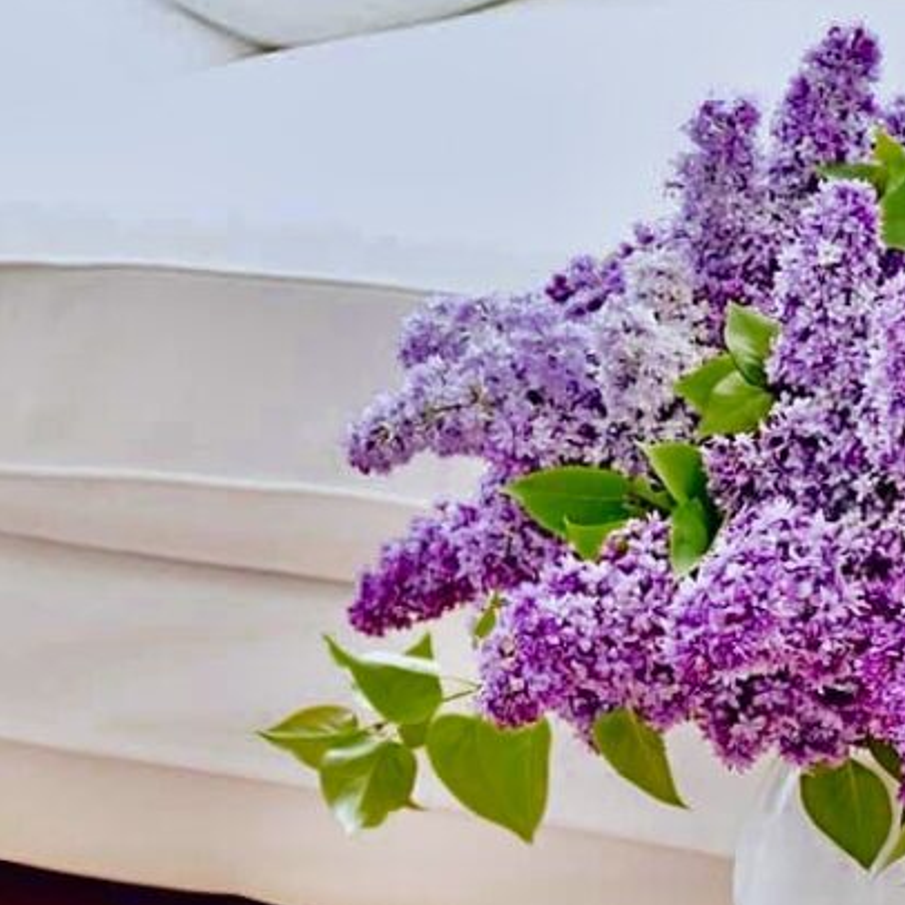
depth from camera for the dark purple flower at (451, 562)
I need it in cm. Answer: 218.9 cm
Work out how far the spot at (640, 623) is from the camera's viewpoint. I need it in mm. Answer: 2049 mm
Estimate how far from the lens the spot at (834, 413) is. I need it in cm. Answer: 210.4 cm
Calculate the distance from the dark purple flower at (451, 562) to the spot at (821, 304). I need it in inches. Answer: 8.9 in
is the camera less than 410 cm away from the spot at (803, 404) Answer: yes
